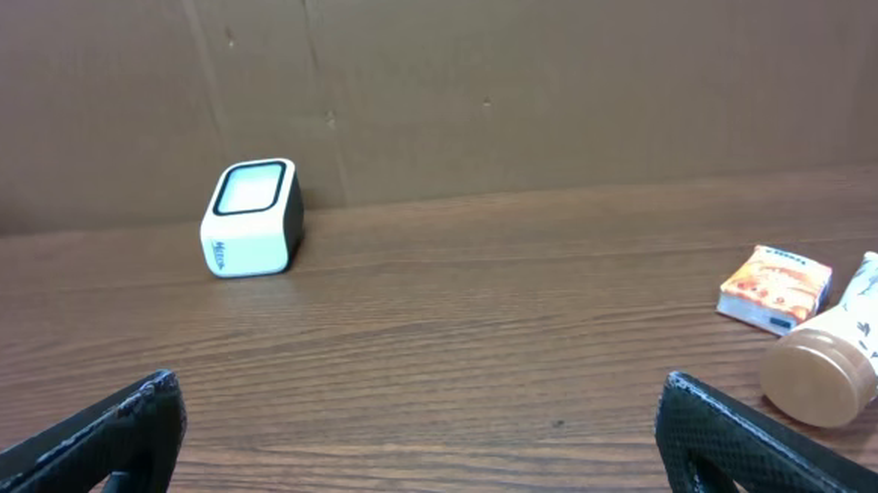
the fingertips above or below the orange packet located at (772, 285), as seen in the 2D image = below
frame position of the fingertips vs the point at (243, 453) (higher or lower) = higher
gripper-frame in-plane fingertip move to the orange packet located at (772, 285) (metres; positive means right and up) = +0.256, -0.119
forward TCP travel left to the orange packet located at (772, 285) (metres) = 0.230
